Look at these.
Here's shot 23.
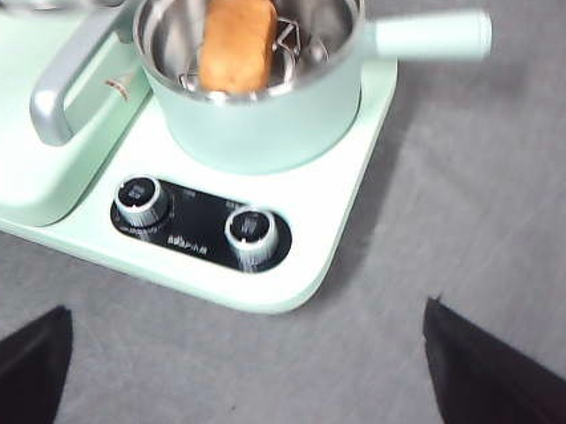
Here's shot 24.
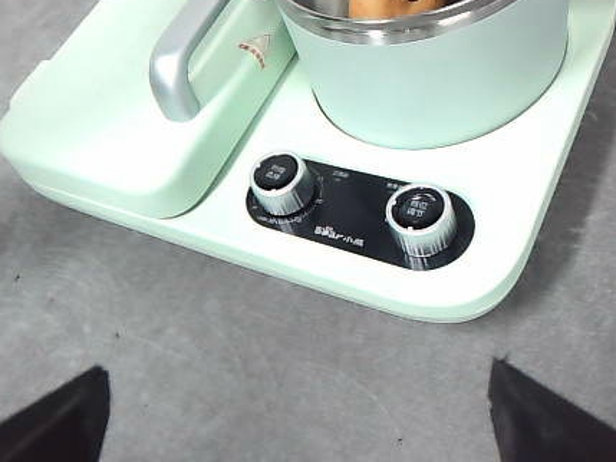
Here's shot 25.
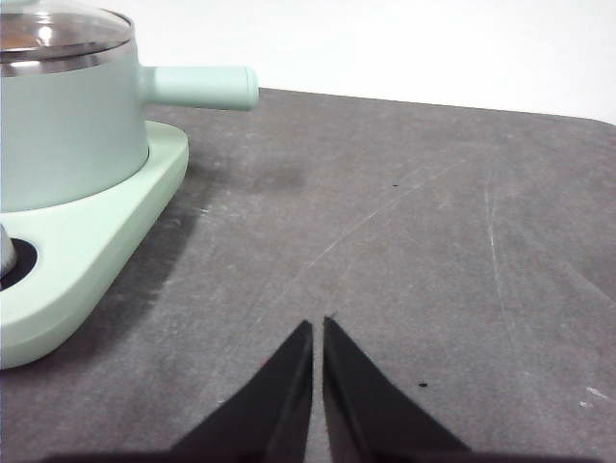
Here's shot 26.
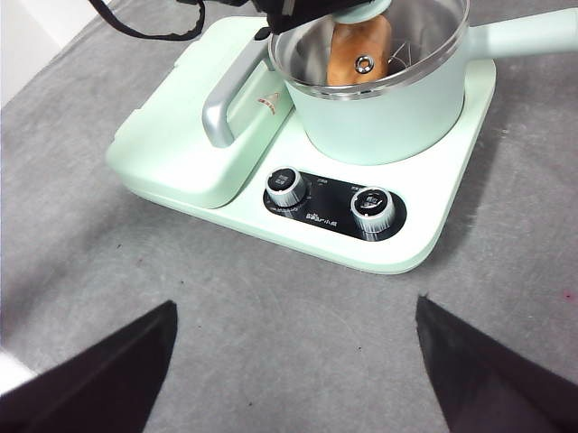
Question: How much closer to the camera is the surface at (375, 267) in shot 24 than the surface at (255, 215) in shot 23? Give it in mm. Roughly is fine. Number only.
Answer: 56

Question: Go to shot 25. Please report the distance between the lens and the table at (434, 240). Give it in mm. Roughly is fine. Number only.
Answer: 370

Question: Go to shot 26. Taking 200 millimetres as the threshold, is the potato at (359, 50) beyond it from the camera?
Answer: yes

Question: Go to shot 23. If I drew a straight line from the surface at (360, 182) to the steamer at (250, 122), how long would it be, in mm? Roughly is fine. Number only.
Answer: 138

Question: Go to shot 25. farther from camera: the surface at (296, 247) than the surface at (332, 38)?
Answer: no

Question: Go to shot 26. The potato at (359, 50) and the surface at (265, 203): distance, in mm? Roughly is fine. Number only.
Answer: 153

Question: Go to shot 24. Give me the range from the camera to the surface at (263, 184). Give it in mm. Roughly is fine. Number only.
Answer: 362

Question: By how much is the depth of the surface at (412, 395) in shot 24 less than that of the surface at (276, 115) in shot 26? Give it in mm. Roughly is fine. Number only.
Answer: 73

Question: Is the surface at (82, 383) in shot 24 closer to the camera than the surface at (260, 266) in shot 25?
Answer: yes

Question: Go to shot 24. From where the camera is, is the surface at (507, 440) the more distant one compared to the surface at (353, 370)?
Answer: no

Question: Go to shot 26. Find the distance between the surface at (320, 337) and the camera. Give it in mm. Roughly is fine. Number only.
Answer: 351

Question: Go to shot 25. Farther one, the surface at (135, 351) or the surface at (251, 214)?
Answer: surface at (251, 214)

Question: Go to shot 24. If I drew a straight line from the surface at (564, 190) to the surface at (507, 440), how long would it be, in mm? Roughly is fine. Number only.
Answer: 307

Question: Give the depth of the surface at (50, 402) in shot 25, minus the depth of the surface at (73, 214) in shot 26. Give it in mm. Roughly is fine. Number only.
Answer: -323

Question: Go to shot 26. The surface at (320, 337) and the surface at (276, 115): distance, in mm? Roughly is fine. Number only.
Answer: 225

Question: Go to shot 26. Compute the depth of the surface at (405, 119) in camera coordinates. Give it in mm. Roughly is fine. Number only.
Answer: 322

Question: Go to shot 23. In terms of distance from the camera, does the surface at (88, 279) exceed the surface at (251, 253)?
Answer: yes

